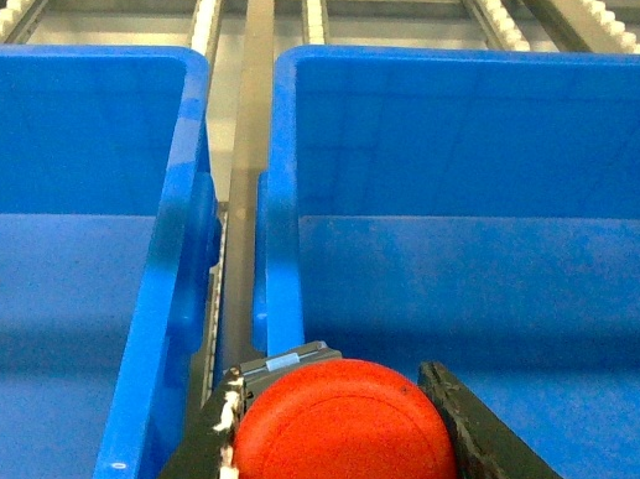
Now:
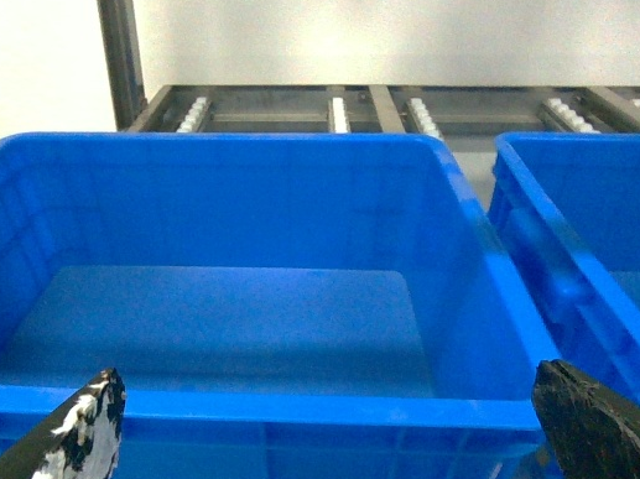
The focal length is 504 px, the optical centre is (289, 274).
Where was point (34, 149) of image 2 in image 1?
out of view
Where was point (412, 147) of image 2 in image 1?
[169, 68]
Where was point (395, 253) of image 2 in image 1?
hidden
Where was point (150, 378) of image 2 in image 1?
out of view
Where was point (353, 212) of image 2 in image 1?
[119, 148]
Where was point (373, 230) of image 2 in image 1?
[152, 170]
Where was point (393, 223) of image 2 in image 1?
hidden
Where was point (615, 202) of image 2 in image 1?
[448, 138]
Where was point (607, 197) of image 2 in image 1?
[436, 132]
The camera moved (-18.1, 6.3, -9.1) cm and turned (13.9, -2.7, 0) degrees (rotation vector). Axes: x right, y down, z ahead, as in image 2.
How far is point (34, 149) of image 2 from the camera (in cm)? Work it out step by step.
In image 1: out of view, so can't triangulate
Estimated depth ~ 48.3 cm
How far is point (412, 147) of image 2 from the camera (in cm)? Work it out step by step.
In image 1: (169, 68)
Lens distortion: small
Without the rotation = (169, 68) rotated by (-13.9, 2.7, 0) degrees = (201, 201)
Shift in x = 201 - 412 = -211 px
Pixels from centre = 201 - 289 = -88 px
Depth = (focal length * move right - pixels from centre * move ahead) / shift = (504 * (-18.1) - (-88) * (-9.1)) / (-211) = (-9122.4 - 800.8) / (-211) = -9923.2 / (-211) = 47.0 cm
